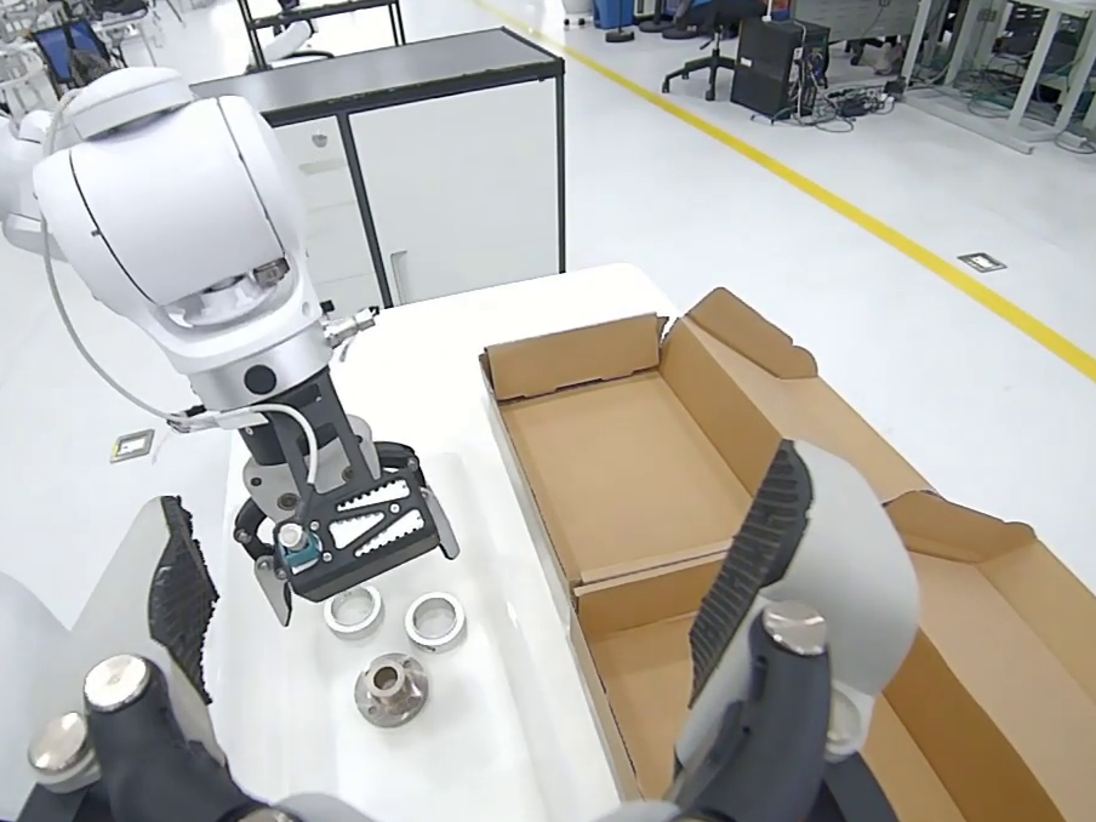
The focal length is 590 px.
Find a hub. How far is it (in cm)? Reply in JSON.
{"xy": [390, 690], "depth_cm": 42.9}
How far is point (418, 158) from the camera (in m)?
0.994
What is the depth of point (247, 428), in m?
0.313
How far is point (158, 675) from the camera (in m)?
0.076
